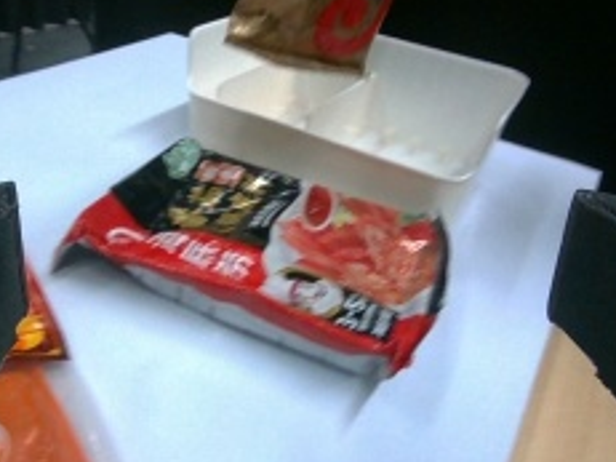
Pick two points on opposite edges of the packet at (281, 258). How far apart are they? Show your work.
True size ≈ 19.8 cm
Opposite edges: (96, 200), (439, 308)
Apparent size = √((439 - 96)² + (308 - 200)²) = 360 px
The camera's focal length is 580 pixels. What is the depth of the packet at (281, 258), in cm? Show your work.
Depth = focal length · true size / apparent size = 580 · 19.8 / 360 = 31.9 cm
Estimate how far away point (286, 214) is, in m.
0.369
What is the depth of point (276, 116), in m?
0.521
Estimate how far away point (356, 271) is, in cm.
32.1
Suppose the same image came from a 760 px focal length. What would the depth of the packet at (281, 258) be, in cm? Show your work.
Depth = focal length · true size / apparent size = 760 · 19.8 / 360 = 41.8 cm
